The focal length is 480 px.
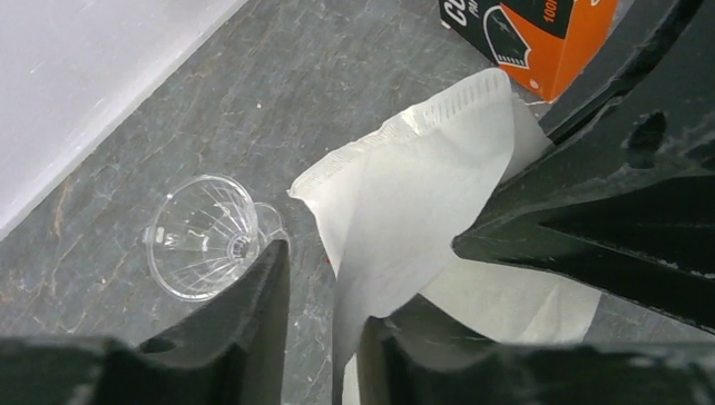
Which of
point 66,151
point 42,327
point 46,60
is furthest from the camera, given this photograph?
point 66,151

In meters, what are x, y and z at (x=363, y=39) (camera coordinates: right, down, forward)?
(0.006, -0.165, 0.484)

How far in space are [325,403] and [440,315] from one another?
350mm

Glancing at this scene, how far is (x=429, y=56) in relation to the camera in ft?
1.504

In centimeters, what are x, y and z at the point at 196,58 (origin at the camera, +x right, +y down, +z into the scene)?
(-18.8, -16.8, 54.5)

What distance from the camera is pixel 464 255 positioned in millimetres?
135

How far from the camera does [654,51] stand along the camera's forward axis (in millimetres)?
78

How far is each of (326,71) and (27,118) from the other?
0.340m

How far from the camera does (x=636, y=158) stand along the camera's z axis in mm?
72

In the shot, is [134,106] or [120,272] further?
[134,106]

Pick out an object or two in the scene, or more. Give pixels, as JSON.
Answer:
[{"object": "coffee filter", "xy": [413, 200]}]

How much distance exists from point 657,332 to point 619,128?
0.338 metres

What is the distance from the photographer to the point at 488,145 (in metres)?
0.110

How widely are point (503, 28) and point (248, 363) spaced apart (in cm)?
36.1

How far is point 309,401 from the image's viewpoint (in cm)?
41.0

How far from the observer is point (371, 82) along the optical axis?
0.470m

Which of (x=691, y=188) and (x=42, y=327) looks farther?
(x=42, y=327)

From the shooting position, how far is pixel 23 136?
0.521 metres
